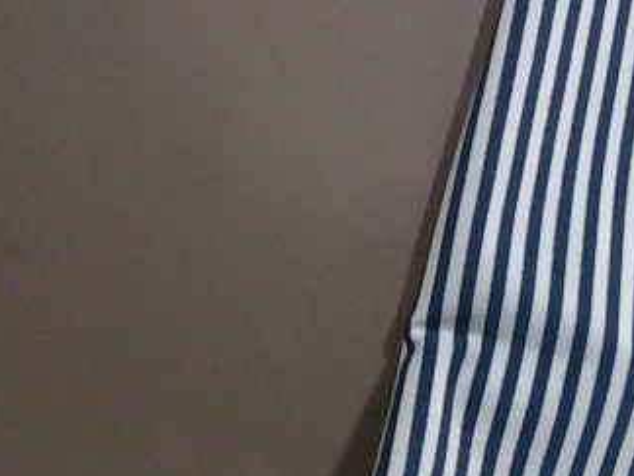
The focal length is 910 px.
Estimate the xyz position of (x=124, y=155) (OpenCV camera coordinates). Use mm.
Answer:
(-43, -19, 208)

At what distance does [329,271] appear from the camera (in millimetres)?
207

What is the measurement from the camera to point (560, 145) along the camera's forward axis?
202mm

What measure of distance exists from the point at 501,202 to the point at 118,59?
93 mm

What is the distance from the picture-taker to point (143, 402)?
207 mm

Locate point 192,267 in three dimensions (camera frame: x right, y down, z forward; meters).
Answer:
(-0.027, 0.006, 0.208)

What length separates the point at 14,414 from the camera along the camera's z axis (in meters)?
0.208

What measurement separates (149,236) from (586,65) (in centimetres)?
10.6

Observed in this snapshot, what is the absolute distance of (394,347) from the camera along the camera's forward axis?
206 mm

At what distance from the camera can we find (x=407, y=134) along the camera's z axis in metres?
0.207

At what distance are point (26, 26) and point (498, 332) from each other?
12.6 cm

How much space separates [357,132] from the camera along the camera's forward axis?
207 mm

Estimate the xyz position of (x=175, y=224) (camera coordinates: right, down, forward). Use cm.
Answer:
(-3.2, -0.3, 20.8)

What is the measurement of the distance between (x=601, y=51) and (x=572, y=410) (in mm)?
81

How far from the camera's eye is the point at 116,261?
0.682 ft

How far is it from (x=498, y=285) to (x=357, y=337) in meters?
0.034

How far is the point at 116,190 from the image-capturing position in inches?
8.20

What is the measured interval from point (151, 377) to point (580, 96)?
0.115m
